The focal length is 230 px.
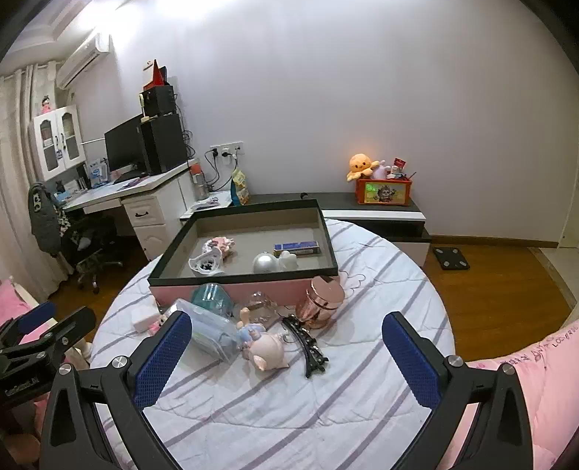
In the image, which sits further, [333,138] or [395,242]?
[333,138]

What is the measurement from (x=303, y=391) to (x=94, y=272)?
7.110ft

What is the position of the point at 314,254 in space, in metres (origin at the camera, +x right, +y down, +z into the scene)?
(0.044, 0.034, 0.397)

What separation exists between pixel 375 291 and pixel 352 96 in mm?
1295

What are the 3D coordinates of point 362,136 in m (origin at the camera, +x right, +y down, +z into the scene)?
(0.454, -0.625, 1.291)

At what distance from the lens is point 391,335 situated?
95 millimetres

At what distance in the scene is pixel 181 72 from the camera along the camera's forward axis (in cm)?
117.1

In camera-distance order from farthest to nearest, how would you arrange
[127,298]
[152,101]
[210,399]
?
[152,101]
[127,298]
[210,399]

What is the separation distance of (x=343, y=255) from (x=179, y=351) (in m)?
0.334

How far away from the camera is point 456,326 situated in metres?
0.905

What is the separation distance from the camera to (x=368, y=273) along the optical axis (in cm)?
34.2

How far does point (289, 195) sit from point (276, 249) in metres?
1.159

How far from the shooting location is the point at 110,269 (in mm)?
1616

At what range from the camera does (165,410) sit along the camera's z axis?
0.547 feet

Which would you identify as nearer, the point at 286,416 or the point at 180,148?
the point at 286,416

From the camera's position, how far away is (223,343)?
21.8cm

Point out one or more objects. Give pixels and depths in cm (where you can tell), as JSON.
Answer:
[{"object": "clear plastic case", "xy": [206, 328]}, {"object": "teal jar", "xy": [212, 295], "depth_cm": 27.0}, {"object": "rose-gold jar", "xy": [321, 301], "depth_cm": 24.5}, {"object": "black hair clip", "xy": [306, 347], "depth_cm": 23.8}]

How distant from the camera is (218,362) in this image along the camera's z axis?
0.760 feet
